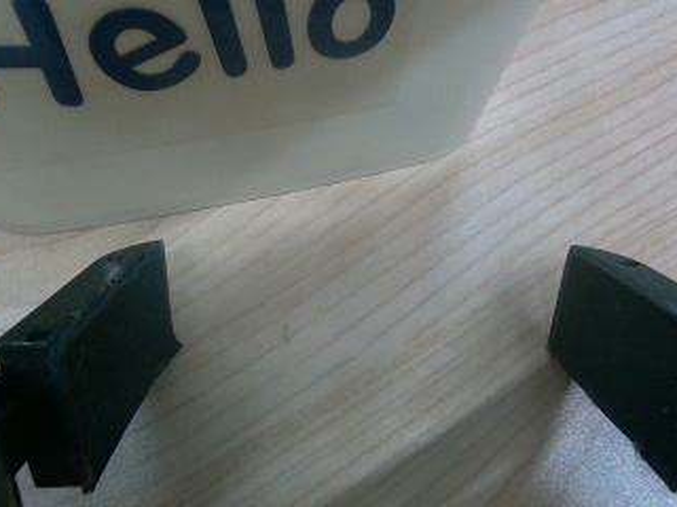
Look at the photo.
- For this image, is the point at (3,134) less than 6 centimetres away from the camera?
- No.
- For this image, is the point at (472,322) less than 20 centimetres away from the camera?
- Yes.
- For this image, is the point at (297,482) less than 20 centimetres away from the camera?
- Yes.
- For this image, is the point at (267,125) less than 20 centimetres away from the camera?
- Yes.
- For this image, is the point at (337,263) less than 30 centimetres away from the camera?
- Yes.
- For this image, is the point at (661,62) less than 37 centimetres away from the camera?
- Yes.
